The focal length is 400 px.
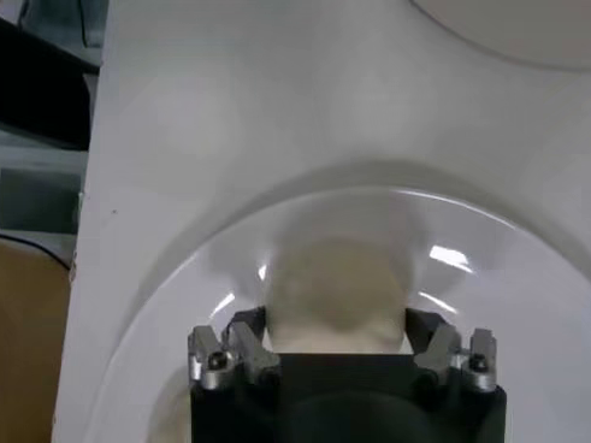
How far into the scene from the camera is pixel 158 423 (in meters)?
0.233

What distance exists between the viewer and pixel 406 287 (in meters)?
0.230

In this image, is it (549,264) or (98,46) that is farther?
(98,46)

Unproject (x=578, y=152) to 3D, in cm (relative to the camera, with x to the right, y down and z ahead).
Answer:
(17.9, -4.4, 23.9)

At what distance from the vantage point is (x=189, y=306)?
231mm

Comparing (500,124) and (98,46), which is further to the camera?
(98,46)

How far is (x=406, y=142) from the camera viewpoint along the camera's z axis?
0.812 feet

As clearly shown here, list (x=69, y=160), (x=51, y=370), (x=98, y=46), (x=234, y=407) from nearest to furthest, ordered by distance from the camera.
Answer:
(x=234, y=407)
(x=69, y=160)
(x=98, y=46)
(x=51, y=370)

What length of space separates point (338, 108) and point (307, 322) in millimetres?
135

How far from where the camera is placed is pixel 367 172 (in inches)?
9.75

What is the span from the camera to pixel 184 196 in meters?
0.255

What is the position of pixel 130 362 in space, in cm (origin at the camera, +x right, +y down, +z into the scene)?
(-9.3, 8.0, 22.7)

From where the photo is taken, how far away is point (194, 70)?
26.3 cm

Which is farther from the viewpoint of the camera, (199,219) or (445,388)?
(199,219)

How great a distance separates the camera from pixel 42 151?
2.646 ft

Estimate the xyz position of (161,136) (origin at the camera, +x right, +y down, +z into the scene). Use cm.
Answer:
(-8.6, -5.5, 26.0)

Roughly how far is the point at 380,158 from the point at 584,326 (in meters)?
0.155

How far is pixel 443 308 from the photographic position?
230 mm

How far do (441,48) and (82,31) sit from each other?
921 mm

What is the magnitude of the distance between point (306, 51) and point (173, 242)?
15.0 cm

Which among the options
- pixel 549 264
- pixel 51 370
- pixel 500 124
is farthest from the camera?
pixel 51 370

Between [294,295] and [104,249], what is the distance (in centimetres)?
12.5
